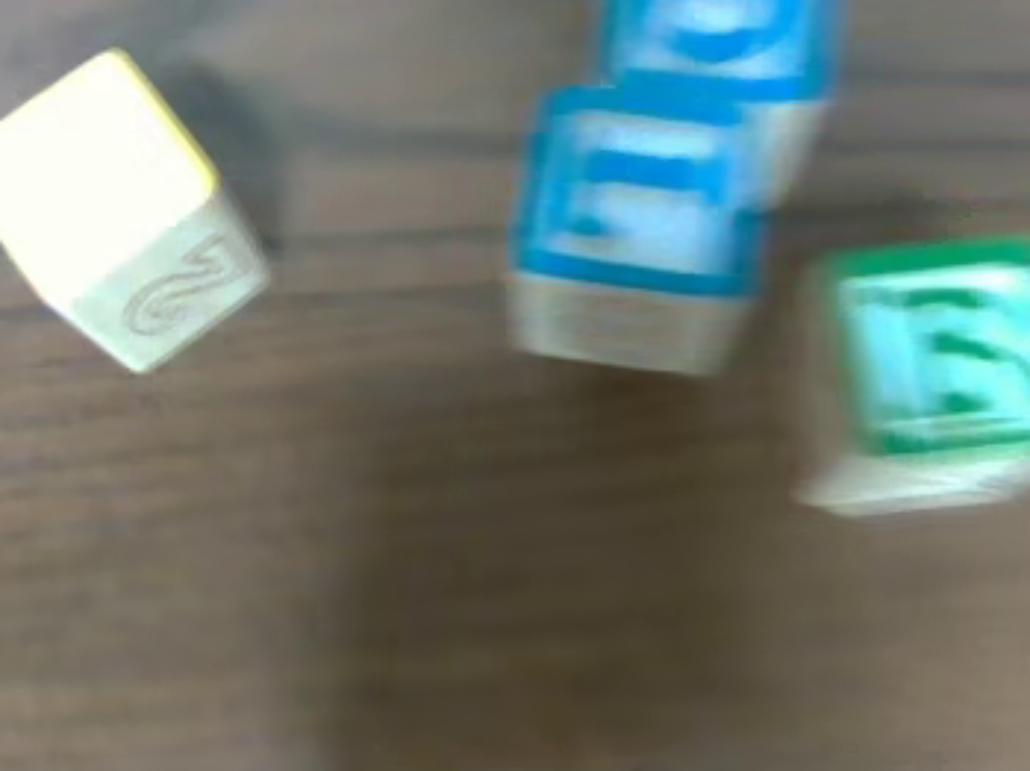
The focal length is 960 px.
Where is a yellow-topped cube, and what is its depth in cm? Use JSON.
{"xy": [107, 207], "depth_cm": 13.5}
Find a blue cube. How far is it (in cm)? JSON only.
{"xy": [643, 192], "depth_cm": 13.1}
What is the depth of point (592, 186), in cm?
13.2
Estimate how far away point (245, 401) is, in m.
0.160
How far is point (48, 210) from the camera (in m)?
0.135
